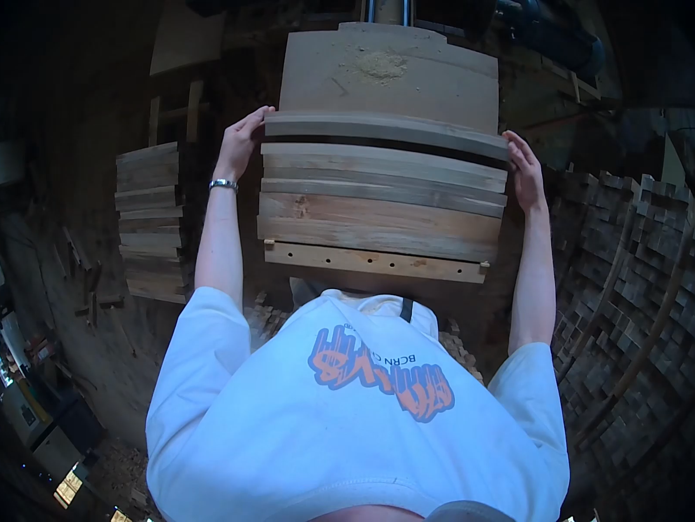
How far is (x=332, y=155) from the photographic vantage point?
0.45 m

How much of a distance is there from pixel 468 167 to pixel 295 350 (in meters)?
0.42

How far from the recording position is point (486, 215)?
1.498ft

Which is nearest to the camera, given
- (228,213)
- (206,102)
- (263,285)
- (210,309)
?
(210,309)

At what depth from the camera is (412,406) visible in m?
0.25

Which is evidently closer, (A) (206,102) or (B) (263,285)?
(A) (206,102)

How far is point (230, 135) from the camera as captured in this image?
15.43 inches

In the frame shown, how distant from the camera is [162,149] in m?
0.87

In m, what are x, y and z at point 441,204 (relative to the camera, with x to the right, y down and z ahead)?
(0.173, -0.104, 0.461)

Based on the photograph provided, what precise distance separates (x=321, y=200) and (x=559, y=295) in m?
1.08

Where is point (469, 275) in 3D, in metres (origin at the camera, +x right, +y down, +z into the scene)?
(0.246, 0.030, 0.496)

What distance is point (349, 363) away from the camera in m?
0.27

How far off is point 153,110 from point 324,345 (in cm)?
154.1

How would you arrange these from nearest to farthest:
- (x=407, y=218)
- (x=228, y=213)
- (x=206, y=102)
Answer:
(x=228, y=213) < (x=407, y=218) < (x=206, y=102)

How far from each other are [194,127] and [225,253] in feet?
3.51

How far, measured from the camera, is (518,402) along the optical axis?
0.24m

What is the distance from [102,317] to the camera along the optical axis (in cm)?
159.8

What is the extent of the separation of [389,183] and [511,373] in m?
0.37

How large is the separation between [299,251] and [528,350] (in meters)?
0.44

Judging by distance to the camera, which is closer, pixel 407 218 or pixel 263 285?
pixel 407 218

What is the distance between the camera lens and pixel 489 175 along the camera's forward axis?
42.8 centimetres

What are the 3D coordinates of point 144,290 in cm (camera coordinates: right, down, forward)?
(-99.9, 14.1, 103.4)
